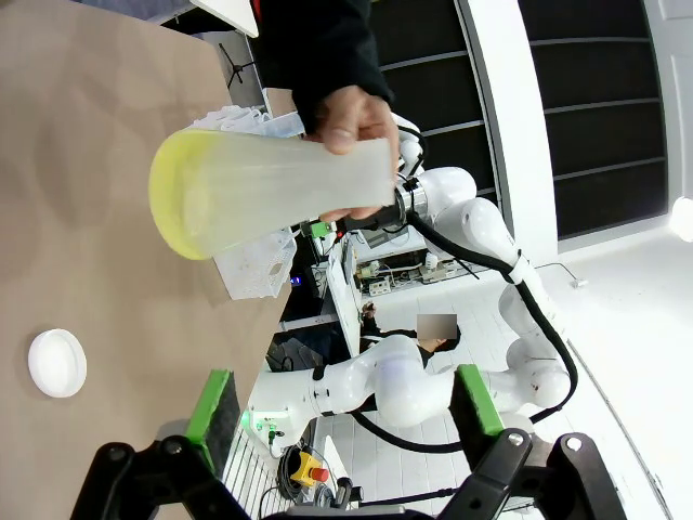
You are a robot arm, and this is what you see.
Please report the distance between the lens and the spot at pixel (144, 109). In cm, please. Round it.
The distance from the camera to the spot at pixel (144, 109) is 43 centimetres.
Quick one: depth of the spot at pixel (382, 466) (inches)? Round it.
The distance from the camera to the spot at pixel (382, 466) is 110 inches.
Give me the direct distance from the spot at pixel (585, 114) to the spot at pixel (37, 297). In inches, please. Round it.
Taking depth into account, the spot at pixel (585, 114) and the spot at pixel (37, 297) are 203 inches apart.
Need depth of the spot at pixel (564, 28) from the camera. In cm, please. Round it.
The distance between the lens and the spot at pixel (564, 28) is 343 centimetres.
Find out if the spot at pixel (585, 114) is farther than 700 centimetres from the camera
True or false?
False.
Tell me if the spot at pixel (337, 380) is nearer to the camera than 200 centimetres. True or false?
True.
